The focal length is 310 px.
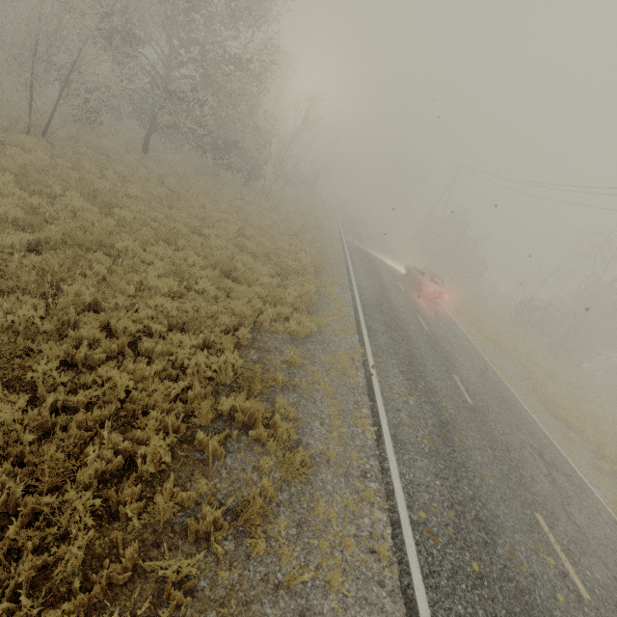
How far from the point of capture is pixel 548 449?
9.87 metres

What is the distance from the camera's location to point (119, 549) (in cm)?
366

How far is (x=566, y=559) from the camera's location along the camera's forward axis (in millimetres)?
6086

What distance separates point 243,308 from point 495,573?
737cm

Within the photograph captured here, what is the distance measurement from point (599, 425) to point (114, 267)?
19.5 metres

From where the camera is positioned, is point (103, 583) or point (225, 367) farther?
point (225, 367)

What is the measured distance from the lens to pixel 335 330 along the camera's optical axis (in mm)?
10836

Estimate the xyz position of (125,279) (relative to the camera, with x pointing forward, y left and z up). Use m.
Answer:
(7.61, 4.50, 0.72)

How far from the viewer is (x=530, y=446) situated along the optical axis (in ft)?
30.9

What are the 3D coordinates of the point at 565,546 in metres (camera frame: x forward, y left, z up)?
(6.40, -5.33, -4.93)

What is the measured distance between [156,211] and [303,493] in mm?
11259

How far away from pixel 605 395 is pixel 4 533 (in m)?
29.3

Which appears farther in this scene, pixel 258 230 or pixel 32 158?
pixel 258 230

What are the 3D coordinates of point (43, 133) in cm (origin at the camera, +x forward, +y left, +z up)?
(1335, 1145, 757)

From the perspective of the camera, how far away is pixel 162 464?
4.70 metres

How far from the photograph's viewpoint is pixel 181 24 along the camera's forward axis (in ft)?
46.1

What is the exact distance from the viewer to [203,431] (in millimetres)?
5379

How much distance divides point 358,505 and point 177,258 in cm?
859

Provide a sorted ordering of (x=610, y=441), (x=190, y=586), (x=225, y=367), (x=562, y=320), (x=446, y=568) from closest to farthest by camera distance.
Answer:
1. (x=190, y=586)
2. (x=446, y=568)
3. (x=225, y=367)
4. (x=610, y=441)
5. (x=562, y=320)

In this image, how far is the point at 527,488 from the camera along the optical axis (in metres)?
7.51

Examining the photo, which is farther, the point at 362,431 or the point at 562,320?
the point at 562,320

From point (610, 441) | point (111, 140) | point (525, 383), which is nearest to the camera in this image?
point (610, 441)
